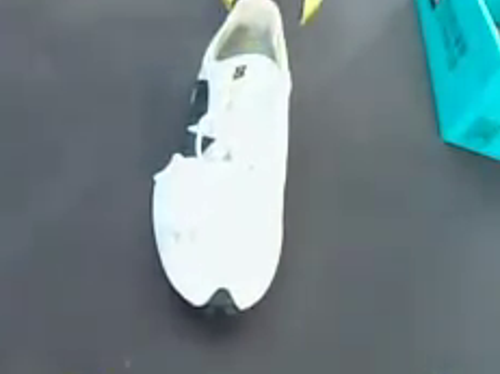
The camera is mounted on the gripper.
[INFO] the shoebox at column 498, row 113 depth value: 468 millimetres
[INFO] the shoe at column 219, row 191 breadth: 86 millimetres
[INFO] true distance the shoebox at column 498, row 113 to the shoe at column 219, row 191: 346 millimetres
